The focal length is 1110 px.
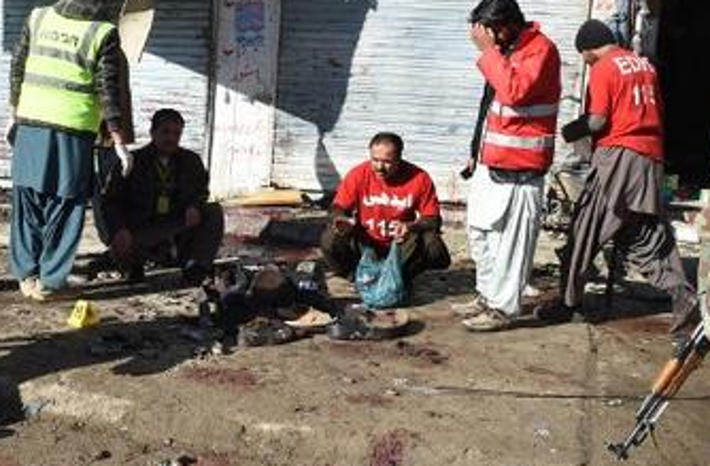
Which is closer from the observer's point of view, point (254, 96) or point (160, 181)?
point (160, 181)

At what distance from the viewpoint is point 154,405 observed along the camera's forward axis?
4.61m

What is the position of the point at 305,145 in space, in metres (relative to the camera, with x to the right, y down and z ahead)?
(-0.43, -0.74, 9.45)

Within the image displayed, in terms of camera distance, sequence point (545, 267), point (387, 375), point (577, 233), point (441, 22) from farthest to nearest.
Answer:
point (441, 22)
point (545, 267)
point (577, 233)
point (387, 375)

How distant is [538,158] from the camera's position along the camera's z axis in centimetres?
571

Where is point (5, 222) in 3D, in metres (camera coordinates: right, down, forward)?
(-2.84, -0.09, 8.79)

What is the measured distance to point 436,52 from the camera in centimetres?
905

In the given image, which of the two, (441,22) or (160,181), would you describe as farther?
(441,22)

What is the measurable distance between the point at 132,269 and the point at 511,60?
2.57 m

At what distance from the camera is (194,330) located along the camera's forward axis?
561cm

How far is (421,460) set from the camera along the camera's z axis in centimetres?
425

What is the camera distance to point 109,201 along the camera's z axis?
6.48 meters

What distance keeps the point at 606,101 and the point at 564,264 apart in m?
0.91

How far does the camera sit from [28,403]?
4.71m

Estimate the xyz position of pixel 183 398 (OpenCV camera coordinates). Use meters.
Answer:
(-0.73, 0.70, 4.66)

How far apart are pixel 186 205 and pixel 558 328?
230 cm

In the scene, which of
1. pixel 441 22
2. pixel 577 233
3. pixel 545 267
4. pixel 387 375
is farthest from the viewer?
pixel 441 22

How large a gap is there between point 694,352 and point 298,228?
5009 millimetres

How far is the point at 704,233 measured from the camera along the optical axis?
3.49m

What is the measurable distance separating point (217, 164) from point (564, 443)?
5837 millimetres

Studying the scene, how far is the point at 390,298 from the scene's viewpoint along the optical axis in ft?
20.3

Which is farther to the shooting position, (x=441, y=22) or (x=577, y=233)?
(x=441, y=22)

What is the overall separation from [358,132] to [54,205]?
151 inches
